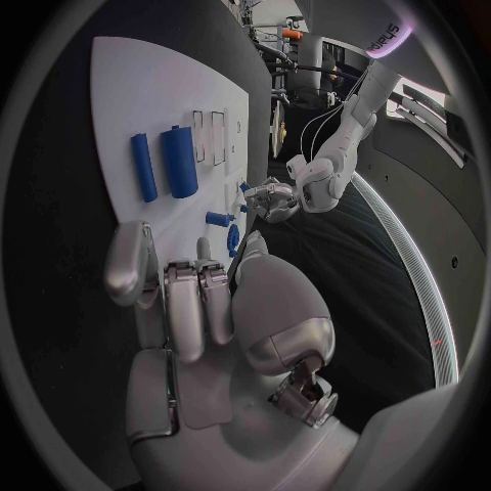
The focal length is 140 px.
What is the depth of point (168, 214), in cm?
14.6
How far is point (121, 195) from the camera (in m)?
0.087
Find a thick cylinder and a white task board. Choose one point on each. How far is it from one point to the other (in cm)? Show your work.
Thick cylinder: pixel (178, 152), depth ≈ 11.2 cm
White task board: pixel (152, 106), depth ≈ 9.0 cm
Gap across the image ≈ 4.4 cm
Depth gap = 11.2 - 9.0 = 2.2 cm
Total distance = √(gap across the image² + depth gap²) = √(4.4² + 2.2²) = 4.9 cm
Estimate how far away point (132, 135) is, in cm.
8.3
